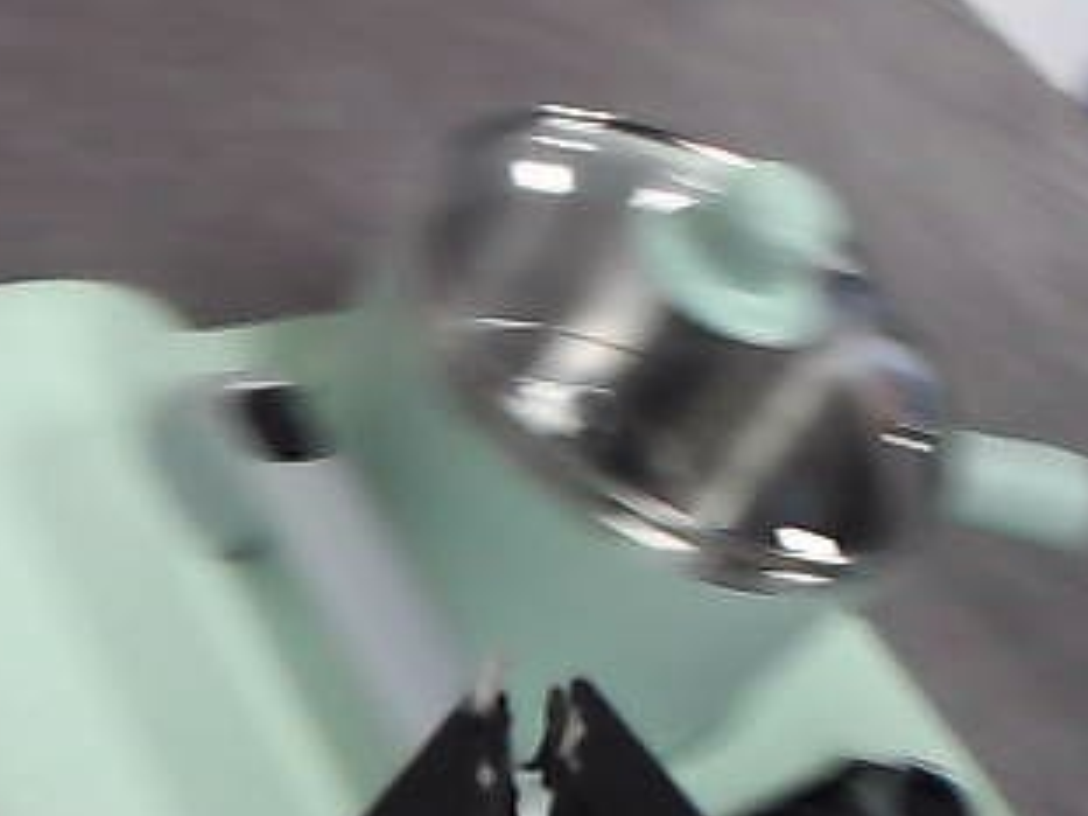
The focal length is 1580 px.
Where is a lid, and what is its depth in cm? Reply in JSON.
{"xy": [655, 316], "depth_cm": 39.1}
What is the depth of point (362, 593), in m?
0.319
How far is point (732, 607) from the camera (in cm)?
35.9
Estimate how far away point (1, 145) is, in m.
0.561
